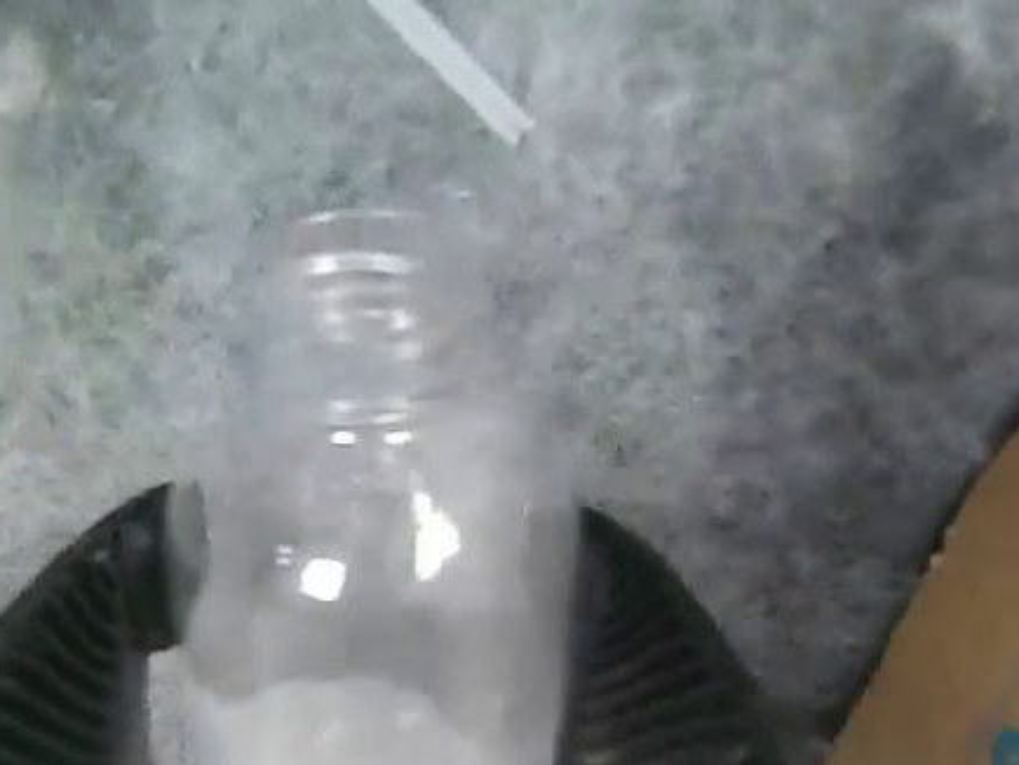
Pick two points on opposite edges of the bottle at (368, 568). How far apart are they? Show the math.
True size ~ 4.0 cm
Endpoints: (206, 557), (566, 582)
Apparent size = sqrt((566 - 206)**2 + (582 - 557)**2) = 361 px
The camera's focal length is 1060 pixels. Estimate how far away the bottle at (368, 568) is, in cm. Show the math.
Distance = focal length * true size / apparent size = 1060 * 4.0 / 361 = 11.7 cm
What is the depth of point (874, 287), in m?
0.12
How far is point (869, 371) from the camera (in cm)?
12.1
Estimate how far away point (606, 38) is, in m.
0.11
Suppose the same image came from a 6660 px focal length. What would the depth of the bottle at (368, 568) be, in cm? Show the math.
Distance = focal length * true size / apparent size = 6660 * 4.0 / 361 = 73.8 cm
